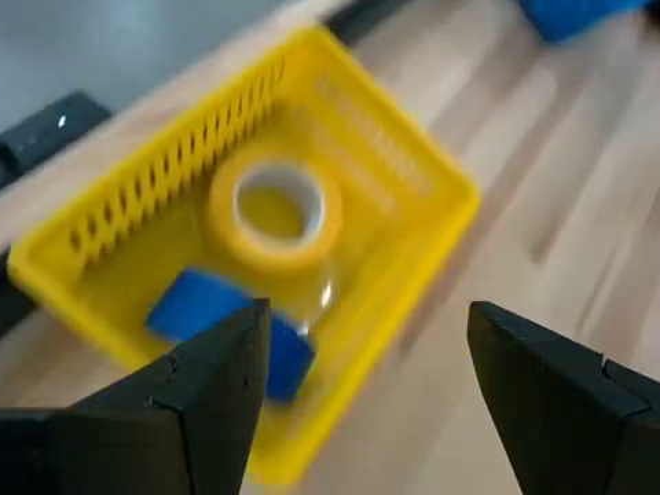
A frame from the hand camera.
<question>Please tell me the depth of pixel 355,87 as seen from the camera. (in cm) Round it. Number only.</question>
<answer>20</answer>
<question>Of pixel 151,389 and pixel 338,429, which is a longer way from the camera?</question>
<answer>pixel 338,429</answer>
<question>camera to pixel 121,303 distance pls
(in cm) Round it. Number only.</question>
<answer>18</answer>
<question>Figure out the depth difference between pixel 194,260 and the closer pixel 237,422
(in cm) Round it. Number only.</question>
<answer>12</answer>
<question>Depth of pixel 96,264 from the viewer in cm? Round it. Number only.</question>
<answer>18</answer>
<question>How much is the distance from pixel 121,303 to pixel 338,429 in cm? Round it. Number only.</question>
<answer>11</answer>
